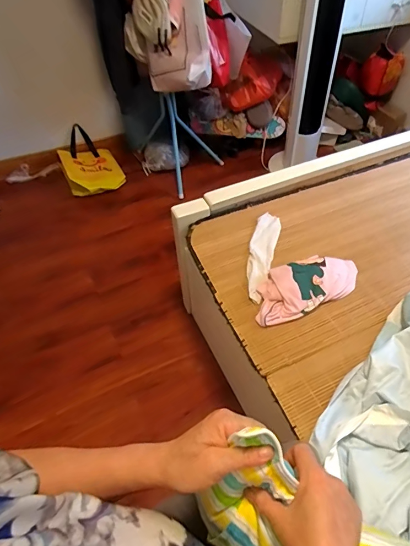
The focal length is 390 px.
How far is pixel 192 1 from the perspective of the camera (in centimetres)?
129.1

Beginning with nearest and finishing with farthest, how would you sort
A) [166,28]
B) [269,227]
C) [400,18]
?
[269,227], [166,28], [400,18]

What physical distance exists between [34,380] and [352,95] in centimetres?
199.6

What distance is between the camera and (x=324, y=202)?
116.6cm

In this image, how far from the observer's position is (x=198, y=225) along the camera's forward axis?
3.559 ft

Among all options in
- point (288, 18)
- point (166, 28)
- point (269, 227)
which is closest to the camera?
point (269, 227)

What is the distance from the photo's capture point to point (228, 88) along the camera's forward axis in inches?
72.64

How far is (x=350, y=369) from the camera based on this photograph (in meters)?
0.802

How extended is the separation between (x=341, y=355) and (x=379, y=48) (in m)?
1.667

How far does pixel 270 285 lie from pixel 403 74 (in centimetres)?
161.6

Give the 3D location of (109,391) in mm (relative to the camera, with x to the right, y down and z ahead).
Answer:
(-290, 371, 1287)

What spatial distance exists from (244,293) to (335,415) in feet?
1.174

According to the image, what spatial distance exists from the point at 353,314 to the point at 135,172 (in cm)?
135.9

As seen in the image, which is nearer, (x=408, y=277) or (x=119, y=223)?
(x=408, y=277)

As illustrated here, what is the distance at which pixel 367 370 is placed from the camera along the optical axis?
2.546ft

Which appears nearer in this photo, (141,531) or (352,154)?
(141,531)

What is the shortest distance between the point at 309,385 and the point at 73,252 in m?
1.237

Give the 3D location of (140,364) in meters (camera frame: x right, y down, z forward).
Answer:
(-0.203, 0.299, 1.329)

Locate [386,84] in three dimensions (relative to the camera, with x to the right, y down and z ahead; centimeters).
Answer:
(95.8, -100.2, 189.7)

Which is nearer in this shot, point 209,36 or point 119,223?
point 209,36

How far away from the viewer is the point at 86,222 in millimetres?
1784

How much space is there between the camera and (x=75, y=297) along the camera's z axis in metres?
1.606

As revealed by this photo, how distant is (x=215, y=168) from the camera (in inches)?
77.48
